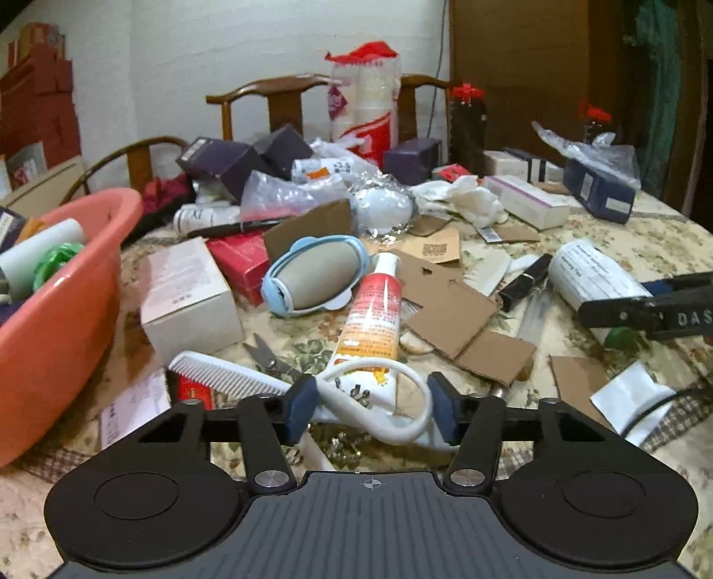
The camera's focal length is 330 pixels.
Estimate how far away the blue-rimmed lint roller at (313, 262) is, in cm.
25.1
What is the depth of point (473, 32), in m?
0.97
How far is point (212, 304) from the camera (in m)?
0.19
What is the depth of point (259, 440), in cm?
7.4
